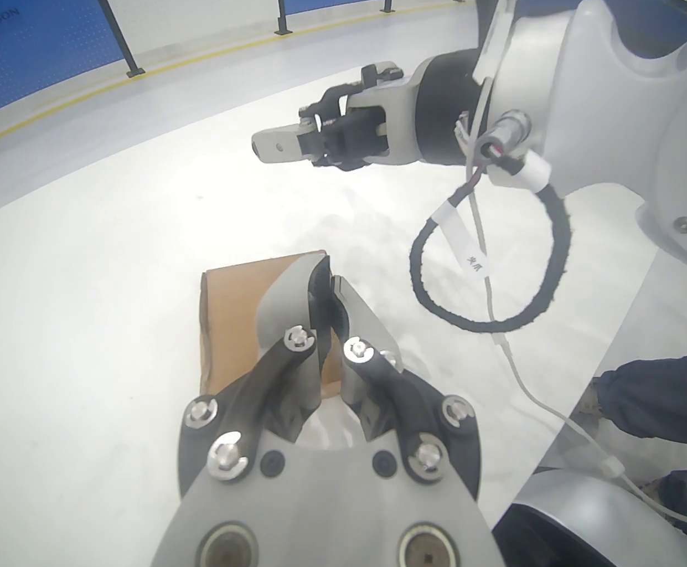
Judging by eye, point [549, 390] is 21.2 cm from the camera.
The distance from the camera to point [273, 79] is 201.7 cm.
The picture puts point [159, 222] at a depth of 29.8 cm.
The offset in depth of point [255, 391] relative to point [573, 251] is -21.8 cm.
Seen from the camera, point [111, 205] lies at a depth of 31.3 cm.
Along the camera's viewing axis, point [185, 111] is 175.9 cm out.
